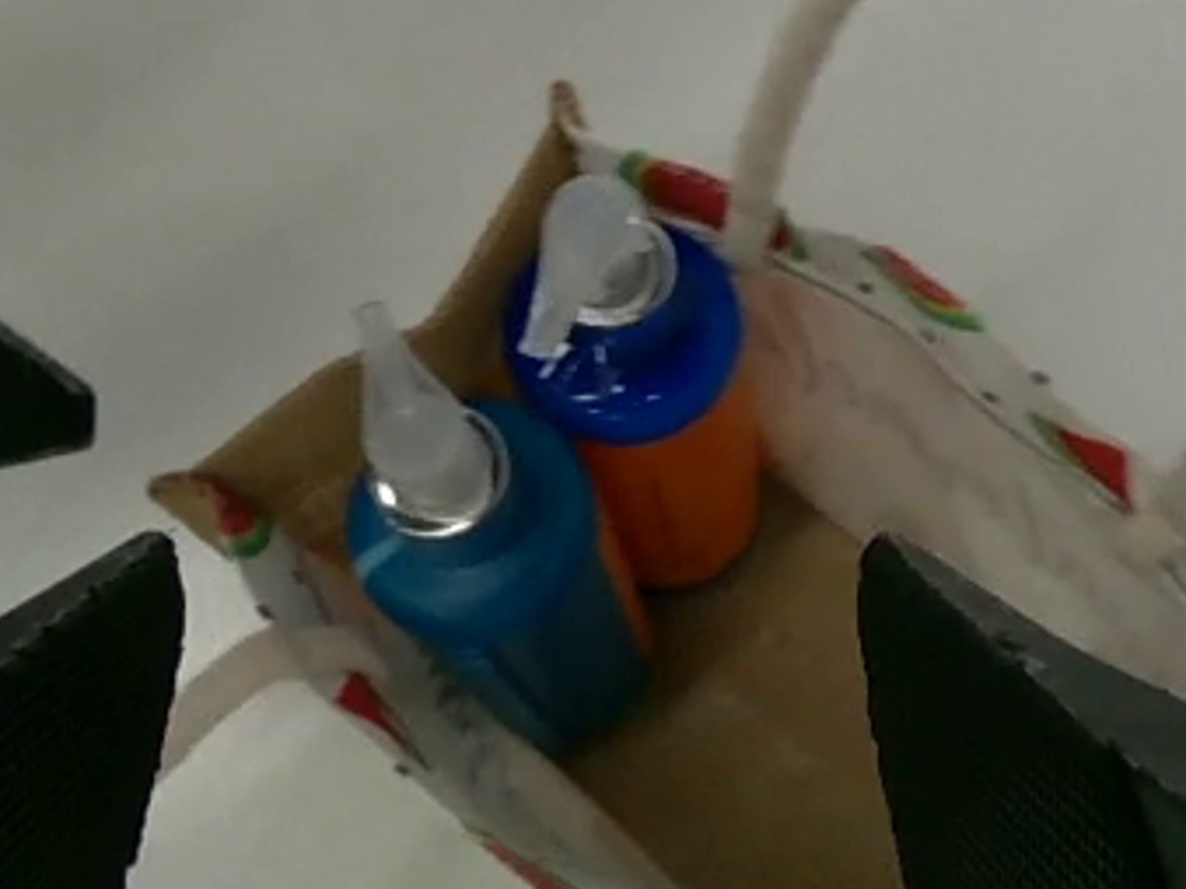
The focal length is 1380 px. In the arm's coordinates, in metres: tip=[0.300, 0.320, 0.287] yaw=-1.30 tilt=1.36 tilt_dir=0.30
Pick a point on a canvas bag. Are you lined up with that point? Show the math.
Canvas bag: at (715, 838)
Going straight down, the gripper lands at: (668, 878)
Gap right in the image ≈ 0.013 m
Gap up in the image ≈ 0.011 m
Image right, in the arm's axes = (cos(yaw), sin(yaw)) = (cos(-1.30), sin(-1.30)) = (0.267, -0.964)
Image up, in the arm's axes = (-sin(yaw), cos(yaw)) = (0.964, 0.267)
Move = gap right · image right + gap up · image up = 0.013 · (0.267, -0.964) + 0.011 · (0.964, 0.267) = (0.014, -0.010) m
Goal = tip + move = (0.300, 0.320) + (0.014, -0.010) = (0.314, 0.310) m
Length of the move = √(0.014² + (-0.010)²) = 0.017 m
Lined up (within 0.02 m)? 0.017 < 0.02, so yes
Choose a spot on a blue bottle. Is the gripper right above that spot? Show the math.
Blue bottle: at (484, 547)
Going straight down, the gripper lands at: (668, 878)
Gap right in the image ≈ -0.027 m
Gap up in the image ≈ 0.047 m
Image right, in the arm's axes = (cos(yaw), sin(yaw)) = (cos(-1.30), sin(-1.30)) = (0.267, -0.964)
Image up, in the arm's axes = (-sin(yaw), cos(yaw)) = (0.964, 0.267)
Move = gap right · image right + gap up · image up = -0.027 · (0.267, -0.964) + 0.047 · (0.964, 0.267) = (0.038, 0.039) m
Goal = tip + move = (0.300, 0.320) + (0.038, 0.039) = (0.338, 0.359) m
Length of the move = √(0.038² + 0.039²) = 0.054 m
Lined up (within 0.02 m)? 0.054 ≥ 0.02, so no
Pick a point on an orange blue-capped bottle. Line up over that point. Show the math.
Orange blue-capped bottle: at (624, 323)
Going straight down, the gripper lands at: (668, 878)
Gap right in the image ≈ 0.004 m
Gap up in the image ≈ 0.091 m
Image right, in the arm's axes = (cos(yaw), sin(yaw)) = (cos(-1.30), sin(-1.30)) = (0.267, -0.964)
Image up, in the arm's axes = (-sin(yaw), cos(yaw)) = (0.964, 0.267)
Move = gap right · image right + gap up · image up = 0.004 · (0.267, -0.964) + 0.091 · (0.964, 0.267) = (0.089, 0.020) m
Goal = tip + move = (0.300, 0.320) + (0.089, 0.020) = (0.389, 0.340) m
Length of the move = √(0.089² + 0.020²) = 0.091 m
Lined up to begin with (within 0.02 m)? 0.091 ≥ 0.02, so no
